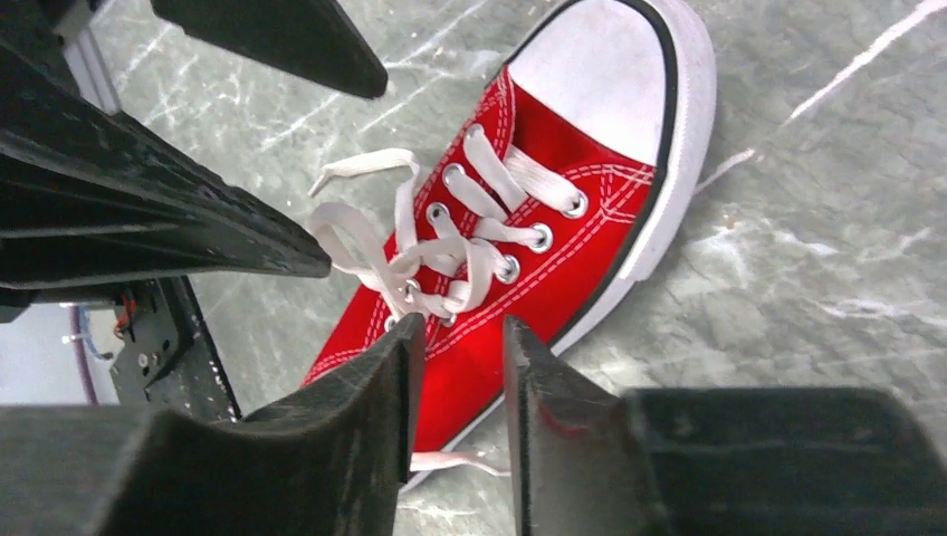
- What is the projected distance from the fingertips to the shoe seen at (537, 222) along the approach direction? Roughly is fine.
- 0.04 m.
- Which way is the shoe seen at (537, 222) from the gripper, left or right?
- Right.
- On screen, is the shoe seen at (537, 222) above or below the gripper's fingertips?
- Above.
